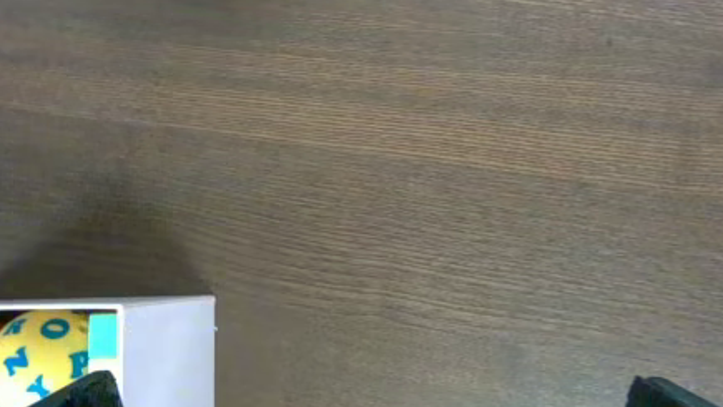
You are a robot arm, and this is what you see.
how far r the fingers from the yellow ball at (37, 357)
approx. 27.3 cm
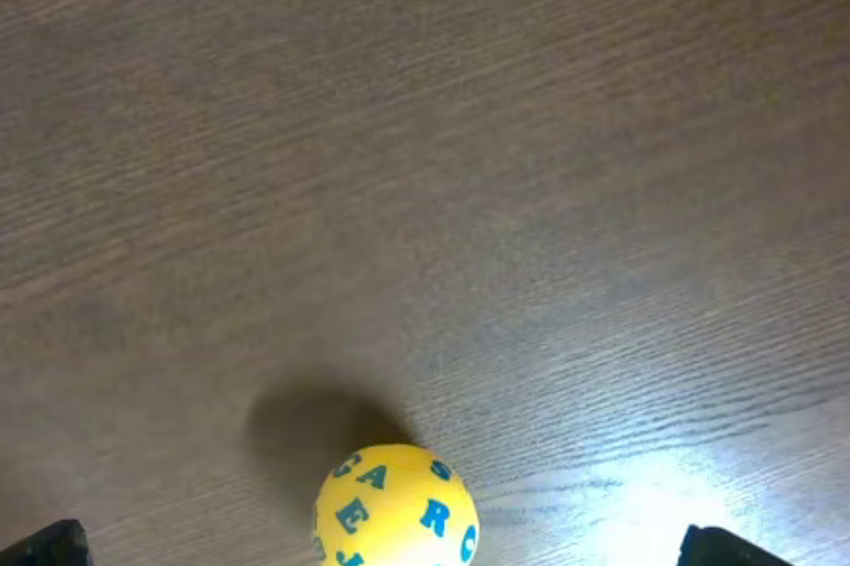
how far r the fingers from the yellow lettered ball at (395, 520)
approx. 13.8 cm
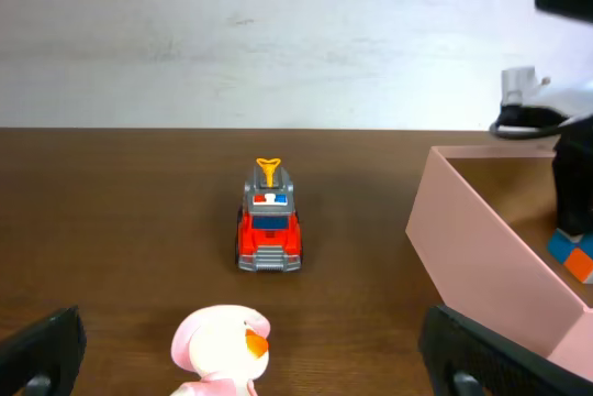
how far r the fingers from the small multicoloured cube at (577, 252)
approx. 38.1 cm
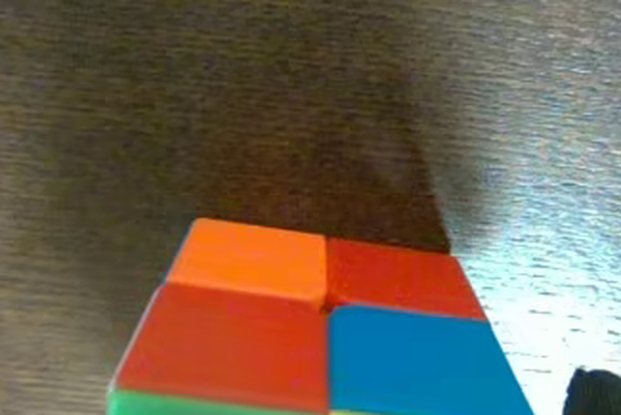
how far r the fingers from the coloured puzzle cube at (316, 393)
approx. 2.5 cm
